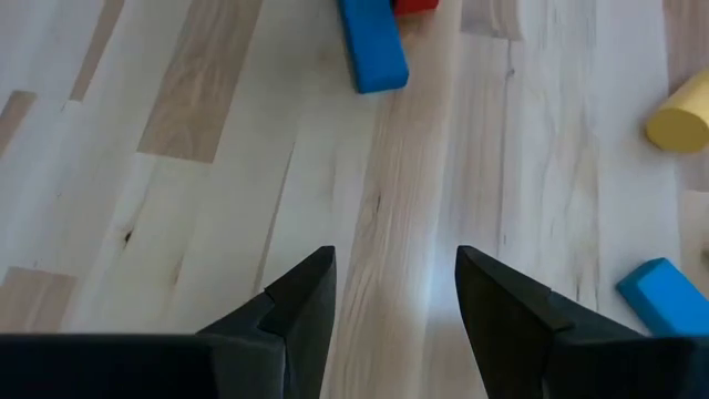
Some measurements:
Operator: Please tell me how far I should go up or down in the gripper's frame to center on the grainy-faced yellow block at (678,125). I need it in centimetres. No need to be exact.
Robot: up: 3
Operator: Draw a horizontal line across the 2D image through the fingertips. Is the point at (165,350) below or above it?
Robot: below
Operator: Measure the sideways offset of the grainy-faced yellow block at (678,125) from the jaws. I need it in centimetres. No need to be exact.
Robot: right: 16
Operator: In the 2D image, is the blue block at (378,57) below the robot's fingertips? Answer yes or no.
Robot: no
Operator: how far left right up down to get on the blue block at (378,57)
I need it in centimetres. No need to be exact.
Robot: left: 0, up: 6
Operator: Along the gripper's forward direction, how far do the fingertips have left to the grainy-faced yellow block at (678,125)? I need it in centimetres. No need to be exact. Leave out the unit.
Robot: 10
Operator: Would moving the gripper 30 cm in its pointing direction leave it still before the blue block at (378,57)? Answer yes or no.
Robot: no
